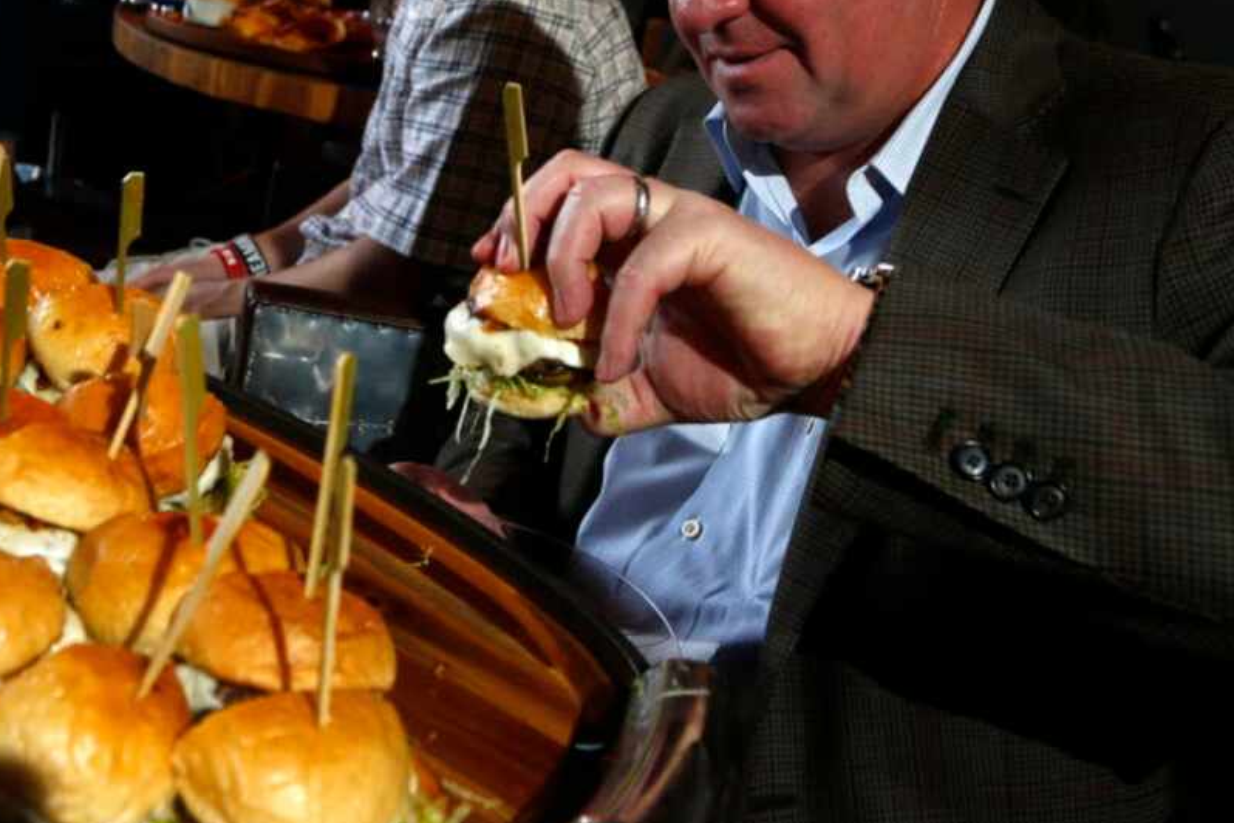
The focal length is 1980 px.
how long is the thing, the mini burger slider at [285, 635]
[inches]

2.5 inches

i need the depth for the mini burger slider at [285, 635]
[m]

0.601 metres

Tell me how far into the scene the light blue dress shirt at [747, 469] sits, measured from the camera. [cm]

81.7 centimetres

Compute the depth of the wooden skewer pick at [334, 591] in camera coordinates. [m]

0.567 metres

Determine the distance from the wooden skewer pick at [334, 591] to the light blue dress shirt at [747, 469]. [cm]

29.9 centimetres

